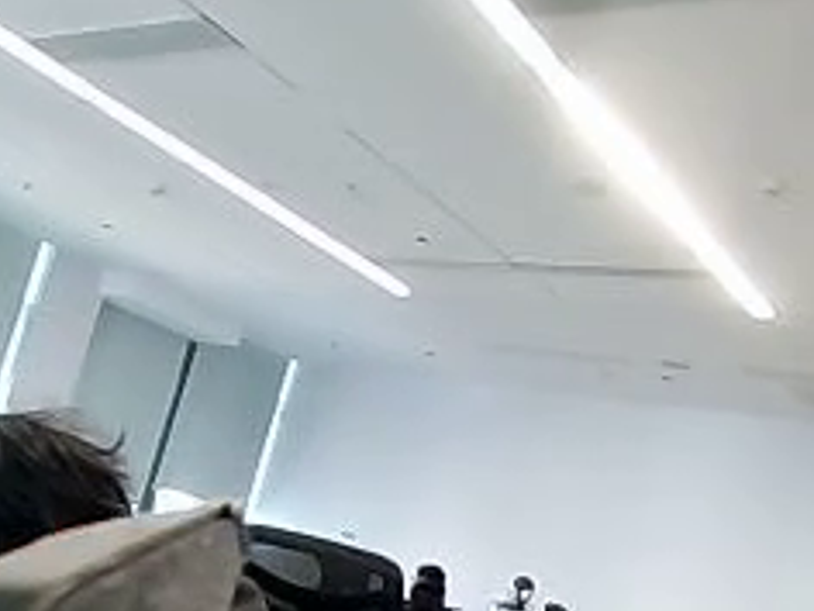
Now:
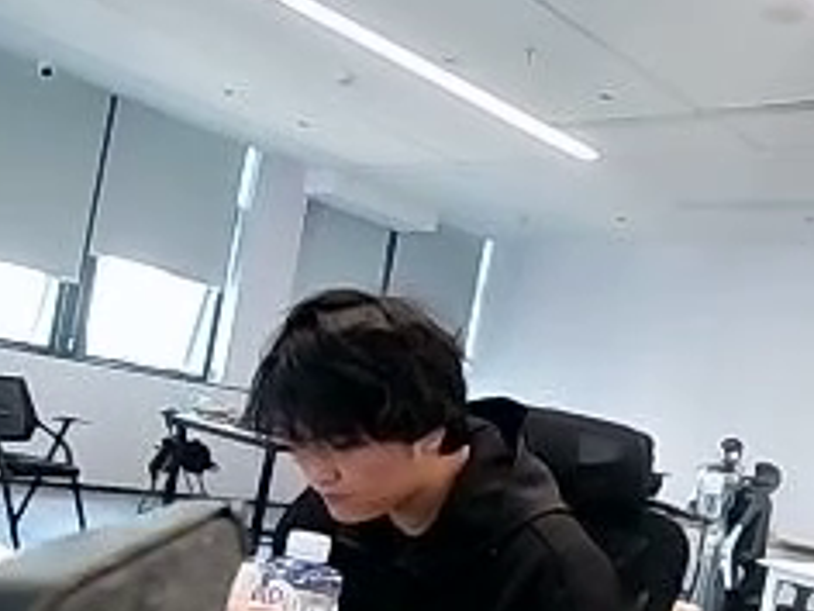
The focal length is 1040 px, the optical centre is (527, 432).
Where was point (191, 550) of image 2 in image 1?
on the gripper
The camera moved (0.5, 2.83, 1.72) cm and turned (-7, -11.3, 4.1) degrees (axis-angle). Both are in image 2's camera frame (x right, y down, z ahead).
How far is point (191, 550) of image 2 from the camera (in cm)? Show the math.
In image 1: it moves with the camera, so can't triangulate
Depth ≈ 8.6 cm
